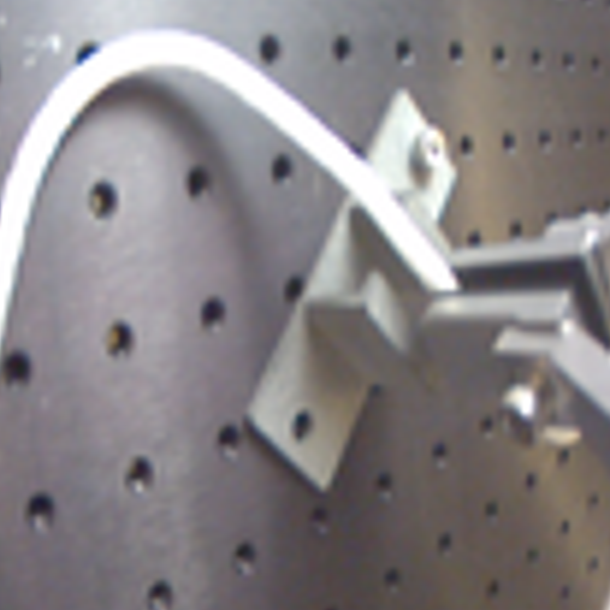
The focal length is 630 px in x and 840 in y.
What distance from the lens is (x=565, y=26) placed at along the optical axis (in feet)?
0.800

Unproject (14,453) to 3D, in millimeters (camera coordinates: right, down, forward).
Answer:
(-64, 24, 126)

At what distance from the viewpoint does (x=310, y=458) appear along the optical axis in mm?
169

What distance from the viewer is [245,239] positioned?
0.522 feet

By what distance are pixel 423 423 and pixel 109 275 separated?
0.107m

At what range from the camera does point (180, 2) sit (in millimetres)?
146

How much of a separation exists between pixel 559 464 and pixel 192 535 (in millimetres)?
167

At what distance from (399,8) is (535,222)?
0.087m

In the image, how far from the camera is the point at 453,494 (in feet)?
0.680

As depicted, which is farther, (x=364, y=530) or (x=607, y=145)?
(x=607, y=145)

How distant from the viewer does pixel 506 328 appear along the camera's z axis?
11.4 cm

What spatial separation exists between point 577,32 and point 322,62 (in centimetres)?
14.5

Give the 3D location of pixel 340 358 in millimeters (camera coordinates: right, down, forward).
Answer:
(10, 11, 174)

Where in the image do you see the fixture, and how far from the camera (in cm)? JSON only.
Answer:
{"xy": [346, 305], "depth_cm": 15.1}

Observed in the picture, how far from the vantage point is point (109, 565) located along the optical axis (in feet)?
0.457

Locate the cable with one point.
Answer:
(103,68)

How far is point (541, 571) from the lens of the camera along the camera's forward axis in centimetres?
24.2

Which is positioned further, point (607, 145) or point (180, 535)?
point (607, 145)
